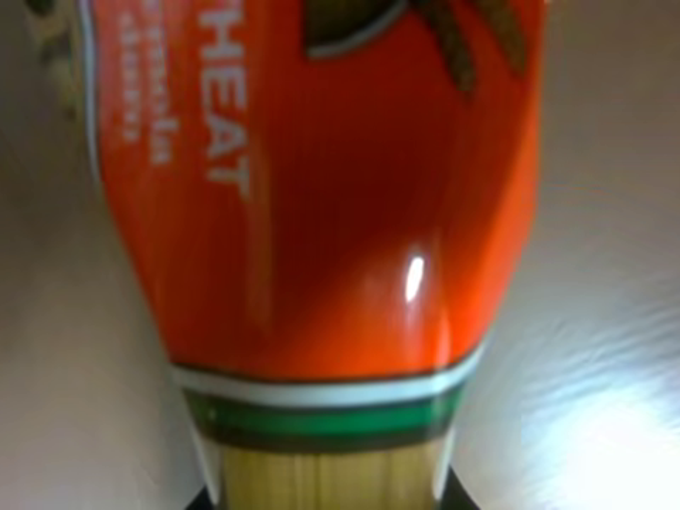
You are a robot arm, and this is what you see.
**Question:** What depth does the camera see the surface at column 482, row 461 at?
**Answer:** 174 mm

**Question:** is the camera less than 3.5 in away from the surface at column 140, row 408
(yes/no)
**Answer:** no

